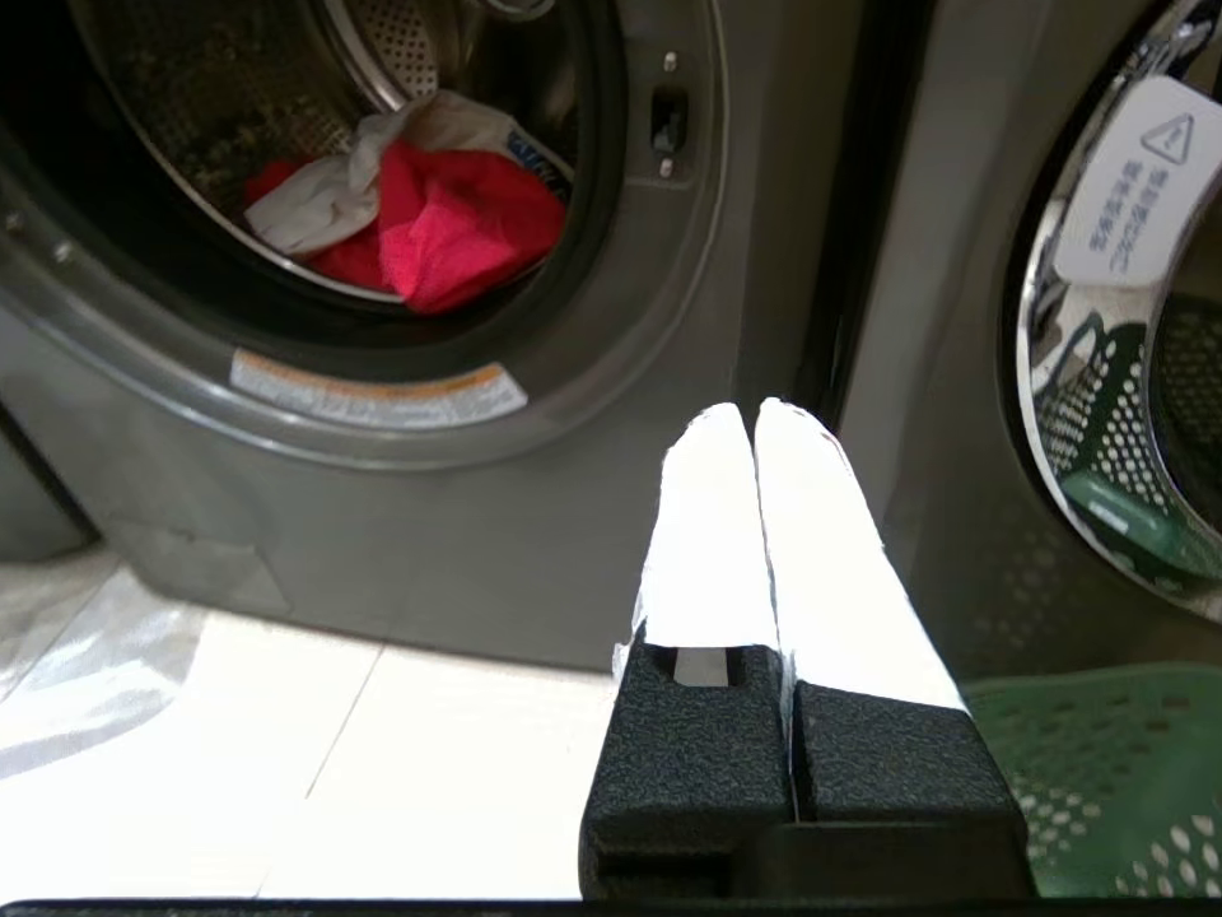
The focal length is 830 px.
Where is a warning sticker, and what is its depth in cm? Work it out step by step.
Pixel: (1169, 138)
Opposite edges: (1089, 162), (1190, 217)
Span in pixels = √((1190 - 1089)² + (217 - 162)²) = 115 px
Real span ≈ 5.4 cm
Depth = focal length × real span / span in pixels = 830 × 5.4 / 115 = 39.0 cm
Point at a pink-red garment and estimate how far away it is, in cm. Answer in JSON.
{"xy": [467, 224], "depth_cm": 62.0}
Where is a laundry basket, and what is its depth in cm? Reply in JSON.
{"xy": [1192, 794], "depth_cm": 59.6}
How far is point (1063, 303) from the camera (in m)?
0.425
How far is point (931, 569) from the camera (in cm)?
61.3
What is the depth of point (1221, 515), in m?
0.502
